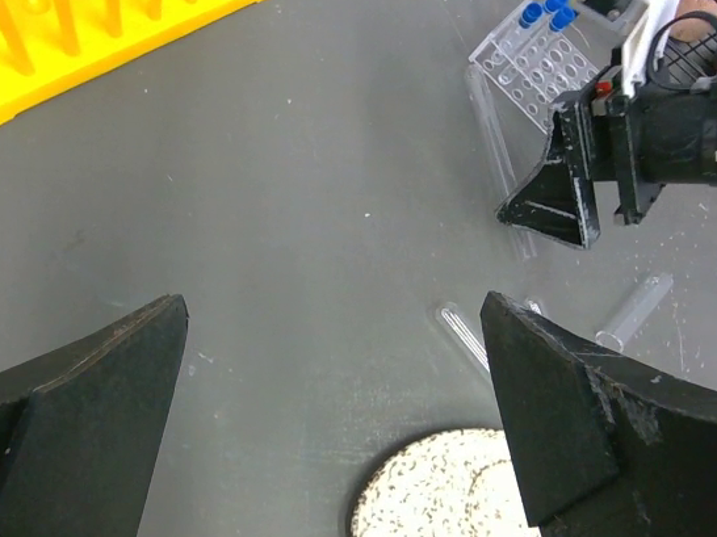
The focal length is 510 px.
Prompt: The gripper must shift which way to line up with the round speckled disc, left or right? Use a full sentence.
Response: With the gripper as reference, the round speckled disc sits to the right.

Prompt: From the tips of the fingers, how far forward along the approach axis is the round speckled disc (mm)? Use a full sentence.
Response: The approach-axis offset between the TCP and the round speckled disc is 7 mm.

